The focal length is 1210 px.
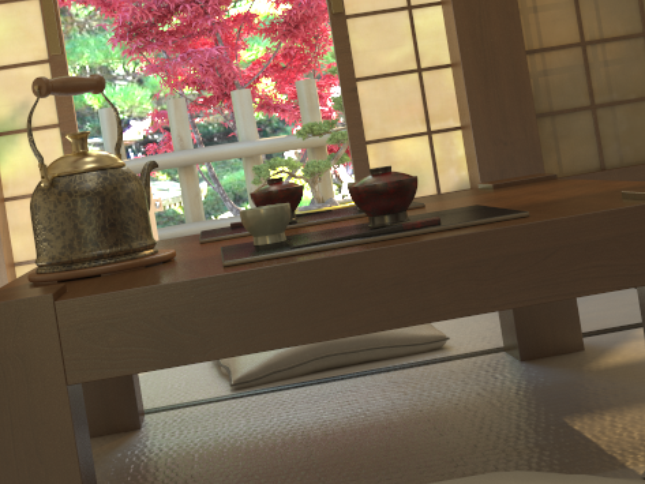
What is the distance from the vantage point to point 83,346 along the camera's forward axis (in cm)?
143

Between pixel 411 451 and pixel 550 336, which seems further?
pixel 550 336

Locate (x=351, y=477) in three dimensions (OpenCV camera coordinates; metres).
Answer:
(0.04, 0.33, 1.75)

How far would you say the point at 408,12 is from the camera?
471cm

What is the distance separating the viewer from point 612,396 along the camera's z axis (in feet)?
6.51

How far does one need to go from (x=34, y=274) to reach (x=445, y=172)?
10.3ft

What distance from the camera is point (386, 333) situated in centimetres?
264

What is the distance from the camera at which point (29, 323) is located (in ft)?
4.68

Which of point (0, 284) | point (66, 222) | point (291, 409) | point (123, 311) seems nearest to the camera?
point (123, 311)

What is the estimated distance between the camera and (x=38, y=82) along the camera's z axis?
1736 millimetres

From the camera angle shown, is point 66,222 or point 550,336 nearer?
point 66,222

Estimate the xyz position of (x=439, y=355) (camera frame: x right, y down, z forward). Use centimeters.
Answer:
(25, 24, 259)

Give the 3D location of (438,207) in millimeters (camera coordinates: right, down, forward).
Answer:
(196, -58, 2047)

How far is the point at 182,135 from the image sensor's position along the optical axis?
7.21 metres

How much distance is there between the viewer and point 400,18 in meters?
4.71

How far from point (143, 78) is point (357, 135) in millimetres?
6286

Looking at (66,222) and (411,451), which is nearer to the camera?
(66,222)

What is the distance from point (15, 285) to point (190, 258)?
0.26m

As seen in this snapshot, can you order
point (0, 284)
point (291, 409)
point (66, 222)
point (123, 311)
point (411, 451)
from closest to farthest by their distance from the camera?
point (123, 311), point (66, 222), point (411, 451), point (291, 409), point (0, 284)

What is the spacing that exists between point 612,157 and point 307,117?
113 inches

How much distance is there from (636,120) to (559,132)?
31 centimetres

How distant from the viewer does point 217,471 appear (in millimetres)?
1912

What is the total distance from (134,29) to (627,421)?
6319mm
